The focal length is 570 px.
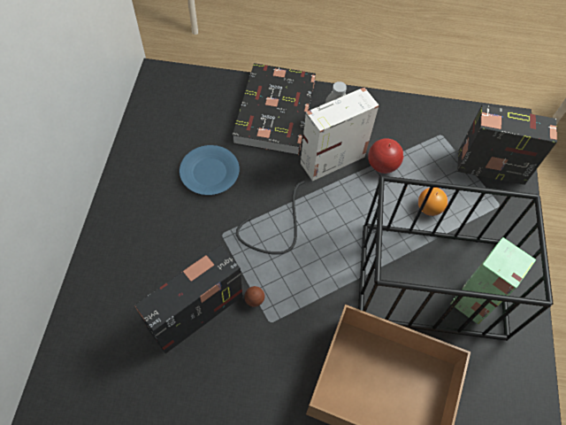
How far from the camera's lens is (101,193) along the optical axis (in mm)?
1319

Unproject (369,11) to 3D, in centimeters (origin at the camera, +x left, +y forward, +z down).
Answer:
(-40.0, 262.6, -93.2)

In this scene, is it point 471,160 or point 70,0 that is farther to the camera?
point 471,160

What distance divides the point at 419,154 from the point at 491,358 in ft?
1.68

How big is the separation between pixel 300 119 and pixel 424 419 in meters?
0.74

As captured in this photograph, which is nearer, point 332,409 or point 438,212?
point 332,409

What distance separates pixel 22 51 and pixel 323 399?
2.698 feet

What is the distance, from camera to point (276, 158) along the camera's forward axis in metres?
1.38

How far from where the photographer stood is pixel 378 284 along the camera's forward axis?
1003 millimetres

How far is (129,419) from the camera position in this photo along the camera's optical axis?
3.532 feet

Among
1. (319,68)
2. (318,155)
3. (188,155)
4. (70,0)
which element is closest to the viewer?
(70,0)

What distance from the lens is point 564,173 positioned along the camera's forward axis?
2.21 meters

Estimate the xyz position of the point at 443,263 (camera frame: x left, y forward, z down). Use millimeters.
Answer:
(-357, 1260, 113)

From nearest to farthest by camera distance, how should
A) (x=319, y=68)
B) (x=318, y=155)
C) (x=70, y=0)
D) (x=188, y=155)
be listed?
(x=70, y=0)
(x=318, y=155)
(x=188, y=155)
(x=319, y=68)

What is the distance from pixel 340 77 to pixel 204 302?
1583 millimetres

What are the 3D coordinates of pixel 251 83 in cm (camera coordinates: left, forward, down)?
(8.1, 145.5, -33.0)

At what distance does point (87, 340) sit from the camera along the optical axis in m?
1.15

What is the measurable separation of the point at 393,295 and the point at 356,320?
11.9cm

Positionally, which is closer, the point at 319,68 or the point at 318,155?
the point at 318,155

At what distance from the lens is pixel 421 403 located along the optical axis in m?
1.11

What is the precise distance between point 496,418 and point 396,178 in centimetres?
50.4

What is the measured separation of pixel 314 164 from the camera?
1297 millimetres

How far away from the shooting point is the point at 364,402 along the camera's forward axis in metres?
1.10
